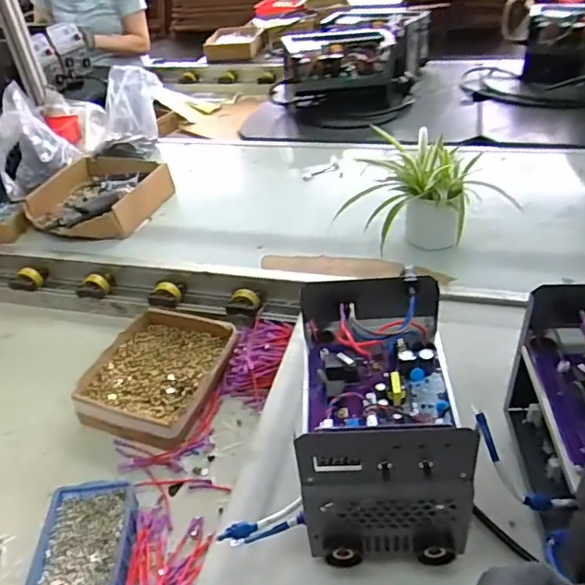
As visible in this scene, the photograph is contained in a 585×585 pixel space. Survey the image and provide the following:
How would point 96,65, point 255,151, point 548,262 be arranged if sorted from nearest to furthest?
point 548,262
point 255,151
point 96,65

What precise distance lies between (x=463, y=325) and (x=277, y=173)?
58.5 cm

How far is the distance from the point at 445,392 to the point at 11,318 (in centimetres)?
80.4

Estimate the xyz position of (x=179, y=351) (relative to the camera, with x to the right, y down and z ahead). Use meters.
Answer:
(-0.183, 0.095, 0.894)

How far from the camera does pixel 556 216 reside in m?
1.11

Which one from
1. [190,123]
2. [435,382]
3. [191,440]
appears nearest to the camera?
[435,382]

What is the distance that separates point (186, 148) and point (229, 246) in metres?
0.49

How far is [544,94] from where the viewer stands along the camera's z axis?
1392 millimetres

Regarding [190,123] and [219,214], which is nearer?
[219,214]

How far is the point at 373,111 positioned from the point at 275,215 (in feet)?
1.64

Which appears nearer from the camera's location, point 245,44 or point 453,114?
point 453,114

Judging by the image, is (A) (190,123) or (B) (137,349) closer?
(B) (137,349)

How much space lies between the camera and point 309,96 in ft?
4.74

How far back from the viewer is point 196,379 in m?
0.82

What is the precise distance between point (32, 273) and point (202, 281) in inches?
13.19

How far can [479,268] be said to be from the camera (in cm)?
98.1

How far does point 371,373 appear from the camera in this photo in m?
0.56

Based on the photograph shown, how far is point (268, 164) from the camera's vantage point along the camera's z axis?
1289 mm

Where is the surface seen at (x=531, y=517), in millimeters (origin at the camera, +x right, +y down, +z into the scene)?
(238, 223, 550)

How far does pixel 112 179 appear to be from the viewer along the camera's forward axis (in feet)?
4.06

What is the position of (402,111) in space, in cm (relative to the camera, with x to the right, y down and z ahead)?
(28.5, -46.9, 143.0)

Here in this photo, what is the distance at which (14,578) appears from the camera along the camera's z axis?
0.65 metres

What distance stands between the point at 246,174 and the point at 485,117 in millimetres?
594
